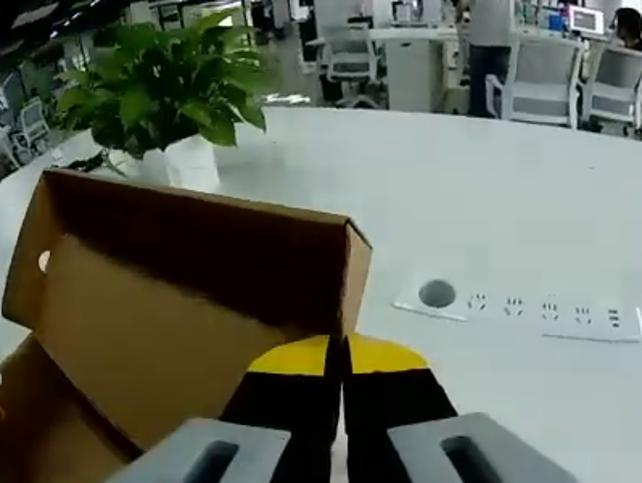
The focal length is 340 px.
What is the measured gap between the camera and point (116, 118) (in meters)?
0.438

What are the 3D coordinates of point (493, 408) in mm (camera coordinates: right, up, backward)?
(143, -150, -241)

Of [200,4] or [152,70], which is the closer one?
[152,70]

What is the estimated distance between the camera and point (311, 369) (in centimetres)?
9.3

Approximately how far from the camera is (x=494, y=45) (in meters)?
1.841

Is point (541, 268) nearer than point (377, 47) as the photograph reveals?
Yes

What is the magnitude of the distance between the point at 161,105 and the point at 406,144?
47.6cm

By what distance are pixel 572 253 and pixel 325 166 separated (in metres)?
0.450

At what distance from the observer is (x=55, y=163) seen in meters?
0.975

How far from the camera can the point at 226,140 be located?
49.9 cm

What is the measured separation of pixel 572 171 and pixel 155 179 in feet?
2.430

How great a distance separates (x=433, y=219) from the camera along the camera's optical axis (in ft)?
1.504

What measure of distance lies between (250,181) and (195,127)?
0.530 ft

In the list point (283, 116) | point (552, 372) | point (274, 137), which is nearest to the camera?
point (552, 372)

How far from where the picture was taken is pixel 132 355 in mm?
177

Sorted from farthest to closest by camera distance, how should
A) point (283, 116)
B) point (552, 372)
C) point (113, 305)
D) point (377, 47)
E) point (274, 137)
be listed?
point (377, 47) > point (283, 116) > point (274, 137) > point (552, 372) > point (113, 305)

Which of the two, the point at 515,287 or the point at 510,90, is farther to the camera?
the point at 510,90

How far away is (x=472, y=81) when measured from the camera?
209.7 cm

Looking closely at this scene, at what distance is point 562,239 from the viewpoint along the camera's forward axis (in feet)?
1.231

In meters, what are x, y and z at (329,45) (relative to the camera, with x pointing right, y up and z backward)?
(0.060, 1.814, -2.793)

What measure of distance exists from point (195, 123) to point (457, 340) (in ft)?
1.517

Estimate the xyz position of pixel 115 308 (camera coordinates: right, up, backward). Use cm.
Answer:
(-13.6, -4.9, -19.4)

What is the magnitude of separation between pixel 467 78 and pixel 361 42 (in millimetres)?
1056
